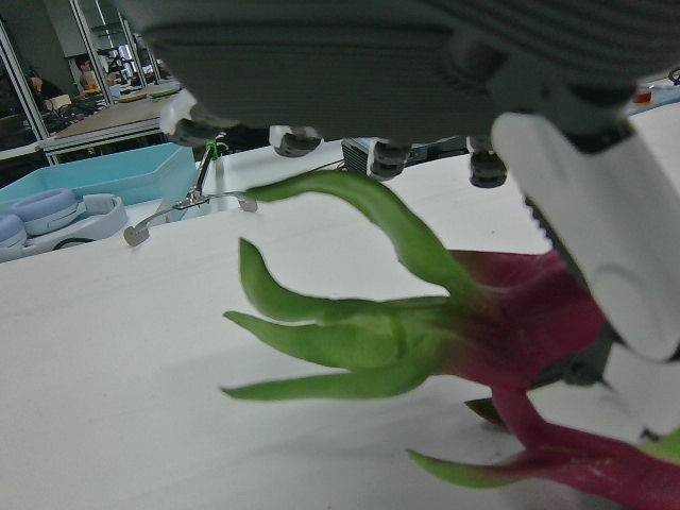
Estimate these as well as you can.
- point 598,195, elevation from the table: 160 millimeters
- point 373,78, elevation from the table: 182 millimeters
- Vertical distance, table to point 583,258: 148 millimeters
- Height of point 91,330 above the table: 0 millimeters
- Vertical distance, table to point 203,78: 187 millimeters
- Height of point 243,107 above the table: 180 millimeters
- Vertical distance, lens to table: 193 millimeters
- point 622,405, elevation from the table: 116 millimeters
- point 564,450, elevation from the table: 40 millimeters
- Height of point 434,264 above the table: 114 millimeters
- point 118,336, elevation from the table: 0 millimeters
